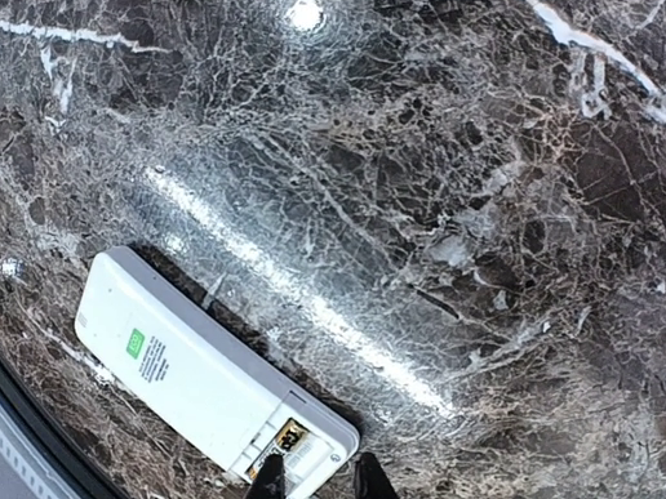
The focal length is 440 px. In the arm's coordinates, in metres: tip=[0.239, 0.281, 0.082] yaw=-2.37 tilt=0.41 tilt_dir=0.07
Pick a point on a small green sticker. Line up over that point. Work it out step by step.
Small green sticker: pixel (137, 339)
Going straight down, the gripper lands at: (381, 353)
Error right in the image ~ -0.100 m
Error up in the image ~ -0.003 m
Image right, in the arm's axes = (cos(yaw), sin(yaw)) = (cos(-2.37), sin(-2.37)) = (-0.717, -0.697)
Image up, in the arm's axes = (-sin(yaw), cos(yaw)) = (0.697, -0.717)
Move = error right * image right + error up * image up = -0.100 * (-0.717, -0.697) + (-0.003) * (0.697, -0.717) = (0.070, 0.072) m
Goal = tip + move = (0.239, 0.281) + (0.070, 0.072) = (0.309, 0.353) m
Length of the move = sqrt(0.070**2 + 0.072**2) = 0.100 m
Already lined up (within 0.02 m)? 0.100 >= 0.02, so no
